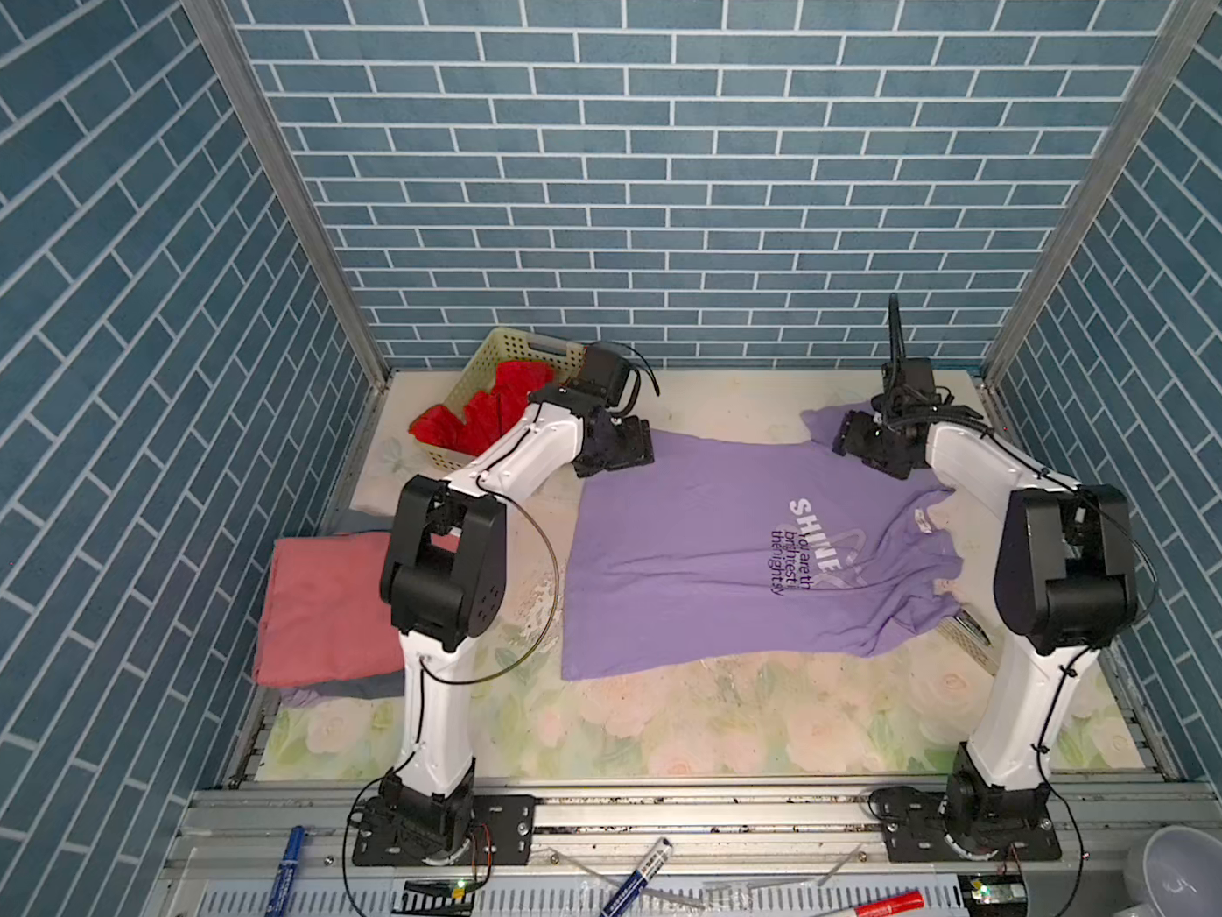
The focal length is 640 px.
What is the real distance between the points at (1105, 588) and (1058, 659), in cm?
7.4
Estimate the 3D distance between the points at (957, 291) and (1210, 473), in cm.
48.8
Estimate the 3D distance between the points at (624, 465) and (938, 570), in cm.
49.4
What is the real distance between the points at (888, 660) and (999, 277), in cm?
68.7
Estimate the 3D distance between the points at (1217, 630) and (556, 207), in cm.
104.6
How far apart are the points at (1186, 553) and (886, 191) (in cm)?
63.8
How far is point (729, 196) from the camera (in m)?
1.000
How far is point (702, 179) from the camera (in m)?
0.981
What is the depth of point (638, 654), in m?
0.887
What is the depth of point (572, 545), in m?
1.006
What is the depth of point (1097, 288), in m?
0.993
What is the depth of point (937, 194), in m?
1.002
